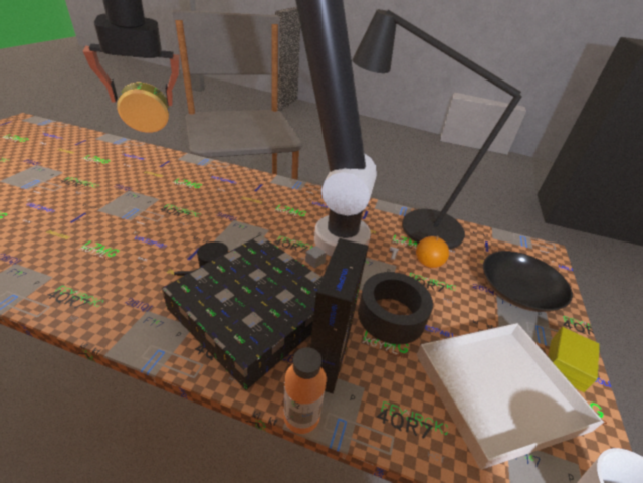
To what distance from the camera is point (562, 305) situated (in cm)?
60.9

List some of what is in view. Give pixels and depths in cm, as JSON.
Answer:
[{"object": "tray", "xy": [504, 393], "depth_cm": 49.8}, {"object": "can", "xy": [143, 107], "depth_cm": 64.8}, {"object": "cube", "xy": [315, 257], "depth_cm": 65.4}, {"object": "block", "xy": [575, 358], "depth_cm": 51.3}]

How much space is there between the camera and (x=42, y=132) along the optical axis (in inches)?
39.89

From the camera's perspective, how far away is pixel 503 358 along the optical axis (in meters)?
0.544

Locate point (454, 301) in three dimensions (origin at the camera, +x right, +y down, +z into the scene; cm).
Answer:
(23.5, 10.5, 63.3)

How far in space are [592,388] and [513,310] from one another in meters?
0.153

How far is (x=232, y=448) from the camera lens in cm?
97.7

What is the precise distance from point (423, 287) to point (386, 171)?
1844mm

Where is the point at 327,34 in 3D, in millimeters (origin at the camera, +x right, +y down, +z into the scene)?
(8, -282, 491)

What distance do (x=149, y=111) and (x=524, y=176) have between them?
2.478 meters

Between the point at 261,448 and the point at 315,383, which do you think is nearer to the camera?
the point at 315,383

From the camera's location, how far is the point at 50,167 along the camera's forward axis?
34.24 inches

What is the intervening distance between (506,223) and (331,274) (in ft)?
6.135

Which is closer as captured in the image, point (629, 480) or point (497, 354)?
point (629, 480)

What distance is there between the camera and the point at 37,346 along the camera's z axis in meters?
1.164

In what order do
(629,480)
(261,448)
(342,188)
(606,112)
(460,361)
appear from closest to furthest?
(629,480), (460,361), (342,188), (261,448), (606,112)

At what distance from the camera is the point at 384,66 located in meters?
0.678

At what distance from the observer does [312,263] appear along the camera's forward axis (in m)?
0.665
